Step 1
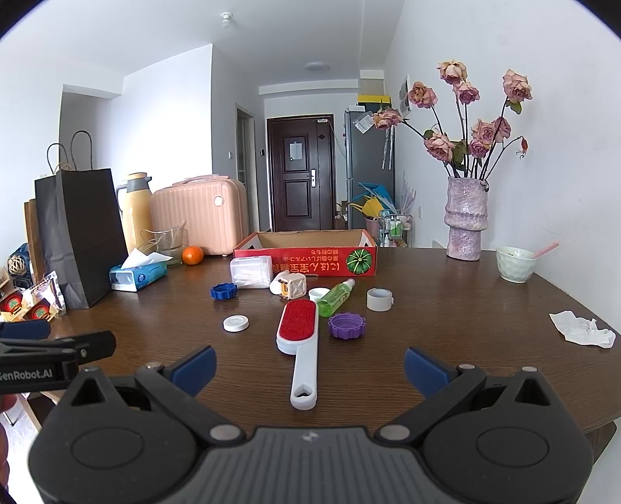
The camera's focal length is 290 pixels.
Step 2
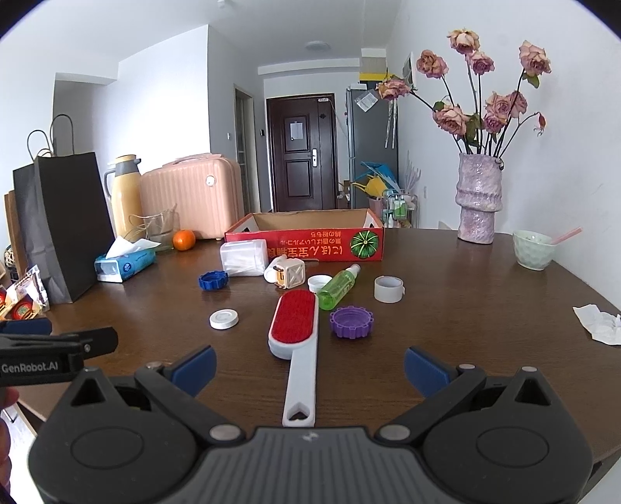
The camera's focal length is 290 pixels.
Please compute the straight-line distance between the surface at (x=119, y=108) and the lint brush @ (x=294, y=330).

3847 mm

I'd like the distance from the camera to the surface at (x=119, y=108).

2483 mm

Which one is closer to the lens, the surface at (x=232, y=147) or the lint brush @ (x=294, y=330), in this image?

the lint brush @ (x=294, y=330)

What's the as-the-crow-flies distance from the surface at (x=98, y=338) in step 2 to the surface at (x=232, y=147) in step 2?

3678 mm

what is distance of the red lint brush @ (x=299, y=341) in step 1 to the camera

358 mm

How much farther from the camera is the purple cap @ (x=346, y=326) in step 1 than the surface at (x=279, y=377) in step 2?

121 mm

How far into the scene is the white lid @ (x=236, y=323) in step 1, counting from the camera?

440 mm

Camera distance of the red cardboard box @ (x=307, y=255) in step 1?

637 mm

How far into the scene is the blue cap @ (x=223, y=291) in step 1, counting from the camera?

540 mm

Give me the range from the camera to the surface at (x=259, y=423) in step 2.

229 mm

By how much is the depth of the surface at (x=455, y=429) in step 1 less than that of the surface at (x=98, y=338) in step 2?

99 mm

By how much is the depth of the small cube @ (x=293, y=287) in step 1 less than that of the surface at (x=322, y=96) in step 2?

3596 mm

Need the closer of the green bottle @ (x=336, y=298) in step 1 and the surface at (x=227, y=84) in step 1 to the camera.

the green bottle @ (x=336, y=298) in step 1

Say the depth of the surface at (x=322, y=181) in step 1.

4804 mm

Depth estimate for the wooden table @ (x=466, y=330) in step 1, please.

402 mm

